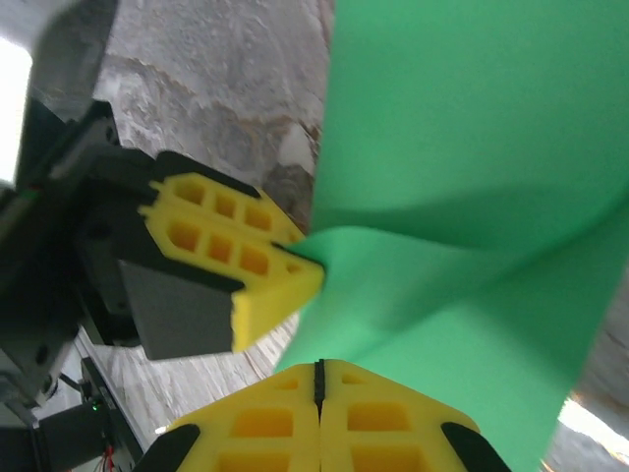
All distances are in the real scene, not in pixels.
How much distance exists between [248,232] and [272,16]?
0.292 ft

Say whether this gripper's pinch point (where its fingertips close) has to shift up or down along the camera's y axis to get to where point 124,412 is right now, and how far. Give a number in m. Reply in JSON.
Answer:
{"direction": "down", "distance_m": 0.154}

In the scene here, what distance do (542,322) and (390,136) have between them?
0.217 feet

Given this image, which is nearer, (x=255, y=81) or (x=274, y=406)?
(x=274, y=406)

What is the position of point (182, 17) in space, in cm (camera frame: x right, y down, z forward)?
(-7.2, -11.8, 20.5)

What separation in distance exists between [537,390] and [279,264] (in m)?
0.081

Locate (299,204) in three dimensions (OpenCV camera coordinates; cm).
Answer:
(-0.7, -1.3, 15.4)

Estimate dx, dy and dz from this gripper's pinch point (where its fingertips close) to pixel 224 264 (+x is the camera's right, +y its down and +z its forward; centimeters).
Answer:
(-2.9, -2.7, 2.4)

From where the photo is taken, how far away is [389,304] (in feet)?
0.399

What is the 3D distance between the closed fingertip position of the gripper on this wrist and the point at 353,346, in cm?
4.3

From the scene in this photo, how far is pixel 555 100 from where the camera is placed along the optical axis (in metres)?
0.085

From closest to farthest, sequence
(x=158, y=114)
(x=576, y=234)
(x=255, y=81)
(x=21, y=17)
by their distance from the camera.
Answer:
(x=21, y=17) < (x=576, y=234) < (x=255, y=81) < (x=158, y=114)

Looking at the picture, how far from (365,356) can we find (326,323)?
1.8 cm

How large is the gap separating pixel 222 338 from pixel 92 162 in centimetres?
7.0

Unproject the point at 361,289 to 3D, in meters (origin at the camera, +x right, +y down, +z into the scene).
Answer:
(0.015, 0.018, 0.129)

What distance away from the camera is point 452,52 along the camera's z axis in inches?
3.97

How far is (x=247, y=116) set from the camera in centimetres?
17.3

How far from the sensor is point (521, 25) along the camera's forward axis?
0.088 meters

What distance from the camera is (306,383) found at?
0.258ft

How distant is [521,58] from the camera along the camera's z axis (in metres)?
0.089

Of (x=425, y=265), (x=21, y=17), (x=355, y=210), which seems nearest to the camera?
(x=21, y=17)

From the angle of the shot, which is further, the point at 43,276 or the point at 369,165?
the point at 369,165

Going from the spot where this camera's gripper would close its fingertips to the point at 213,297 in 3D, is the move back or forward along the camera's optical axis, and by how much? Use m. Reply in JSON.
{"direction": "forward", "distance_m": 0.019}

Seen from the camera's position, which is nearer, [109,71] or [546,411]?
[546,411]

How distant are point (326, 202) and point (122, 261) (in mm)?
72

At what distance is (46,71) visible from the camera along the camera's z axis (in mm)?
79

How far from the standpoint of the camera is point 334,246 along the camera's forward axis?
0.134m
